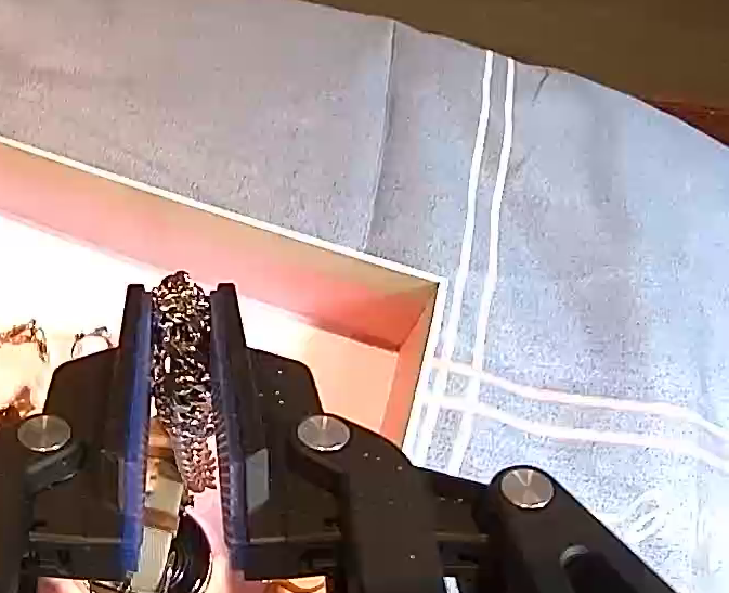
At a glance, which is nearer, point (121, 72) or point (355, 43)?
point (121, 72)

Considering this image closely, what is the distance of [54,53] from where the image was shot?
29.3cm

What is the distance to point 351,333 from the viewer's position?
25.4 cm

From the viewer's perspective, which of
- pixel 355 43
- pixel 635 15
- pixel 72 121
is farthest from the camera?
pixel 635 15

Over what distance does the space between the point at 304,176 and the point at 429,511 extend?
229 millimetres

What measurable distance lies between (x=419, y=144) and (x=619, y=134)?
118mm

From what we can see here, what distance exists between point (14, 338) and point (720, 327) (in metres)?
0.305

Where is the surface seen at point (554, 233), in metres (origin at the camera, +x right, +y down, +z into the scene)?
(0.088, -0.025, 0.299)

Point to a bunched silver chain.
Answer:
(182,375)

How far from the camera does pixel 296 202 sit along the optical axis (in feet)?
0.916

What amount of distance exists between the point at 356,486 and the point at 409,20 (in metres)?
1.261

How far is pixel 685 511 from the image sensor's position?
0.241 meters

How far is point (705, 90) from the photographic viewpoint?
4.296ft

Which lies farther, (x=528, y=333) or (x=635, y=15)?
(x=635, y=15)

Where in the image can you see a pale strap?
[150,559]

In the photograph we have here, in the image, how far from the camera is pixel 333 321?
251 mm

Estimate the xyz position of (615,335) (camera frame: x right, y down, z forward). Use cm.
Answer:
(11.0, 2.2, 27.6)

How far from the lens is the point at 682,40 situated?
4.590 ft

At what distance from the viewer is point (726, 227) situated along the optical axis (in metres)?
0.322
